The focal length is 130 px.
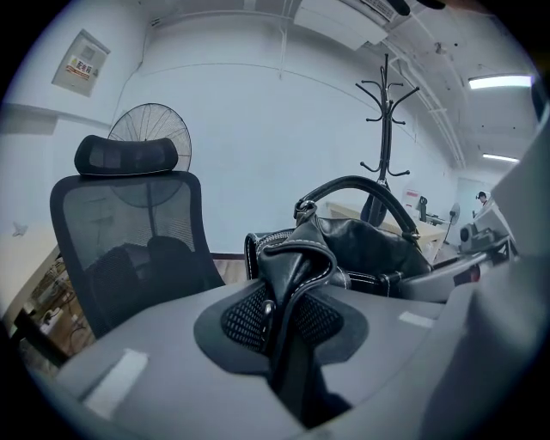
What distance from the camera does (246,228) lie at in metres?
1.286

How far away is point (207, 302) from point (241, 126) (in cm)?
130.3

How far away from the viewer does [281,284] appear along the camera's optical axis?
0.080m

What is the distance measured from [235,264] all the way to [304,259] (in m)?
1.381

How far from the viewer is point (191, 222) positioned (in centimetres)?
40.2

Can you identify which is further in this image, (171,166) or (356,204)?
(356,204)

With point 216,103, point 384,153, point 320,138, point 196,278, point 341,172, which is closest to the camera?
point 196,278

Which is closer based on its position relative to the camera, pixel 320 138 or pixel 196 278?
pixel 196 278

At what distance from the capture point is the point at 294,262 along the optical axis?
8.4 centimetres

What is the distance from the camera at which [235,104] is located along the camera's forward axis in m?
0.919

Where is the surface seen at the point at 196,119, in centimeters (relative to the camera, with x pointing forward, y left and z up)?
(88.5, 70.5, 88.4)

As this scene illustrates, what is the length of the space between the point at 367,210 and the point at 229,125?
1.259m

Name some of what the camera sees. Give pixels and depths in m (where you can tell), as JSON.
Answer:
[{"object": "chair", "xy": [129, 249]}, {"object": "round fan", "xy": [151, 129]}, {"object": "coat rack", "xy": [384, 112]}, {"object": "black leather bag", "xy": [365, 245]}, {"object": "white wall", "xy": [258, 129], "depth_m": 1.032}]

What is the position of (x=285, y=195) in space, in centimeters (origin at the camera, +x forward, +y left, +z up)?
(127.1, -10.4, 22.9)

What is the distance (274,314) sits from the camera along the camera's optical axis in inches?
3.23

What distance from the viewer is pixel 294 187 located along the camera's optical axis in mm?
1264

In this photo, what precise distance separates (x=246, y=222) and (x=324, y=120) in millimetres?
1328

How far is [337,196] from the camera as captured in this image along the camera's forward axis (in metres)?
1.361
